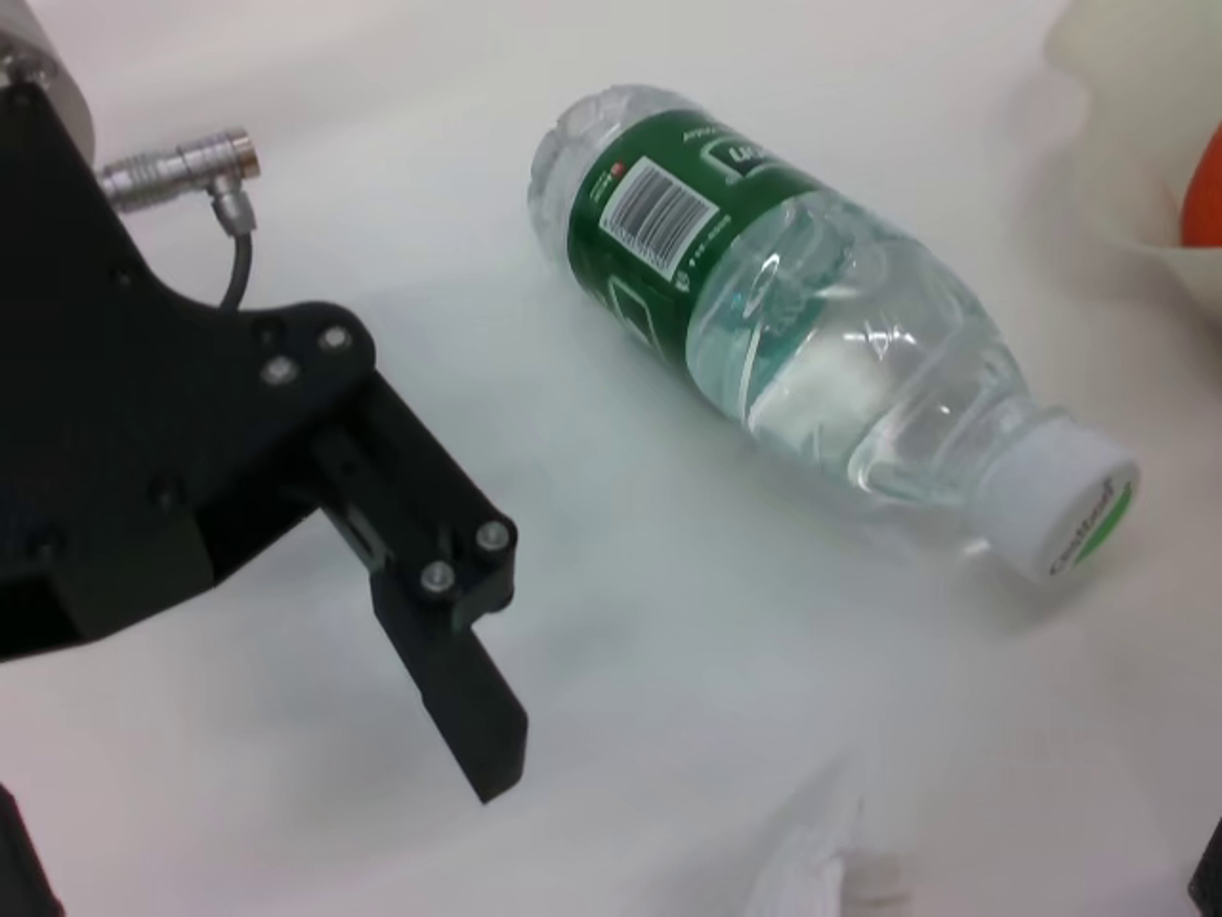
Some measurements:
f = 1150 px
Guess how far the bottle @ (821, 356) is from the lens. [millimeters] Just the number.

255

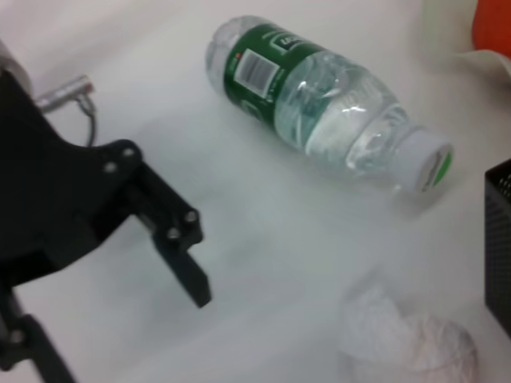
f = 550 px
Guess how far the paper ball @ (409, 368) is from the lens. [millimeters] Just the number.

262

